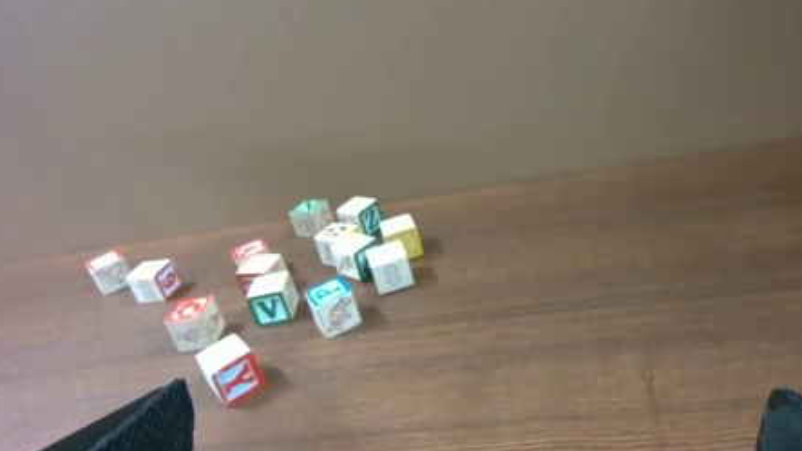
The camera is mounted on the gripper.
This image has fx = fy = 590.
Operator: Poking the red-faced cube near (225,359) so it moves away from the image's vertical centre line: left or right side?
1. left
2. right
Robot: 2. right
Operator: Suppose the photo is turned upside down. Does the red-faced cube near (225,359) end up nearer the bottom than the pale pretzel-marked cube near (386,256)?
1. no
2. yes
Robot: 1. no
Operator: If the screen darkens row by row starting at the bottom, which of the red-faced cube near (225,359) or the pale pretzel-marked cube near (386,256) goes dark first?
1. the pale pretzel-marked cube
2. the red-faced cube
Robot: 2. the red-faced cube
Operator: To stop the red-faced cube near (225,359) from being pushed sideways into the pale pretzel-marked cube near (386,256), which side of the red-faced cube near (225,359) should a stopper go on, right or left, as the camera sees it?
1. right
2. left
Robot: 1. right
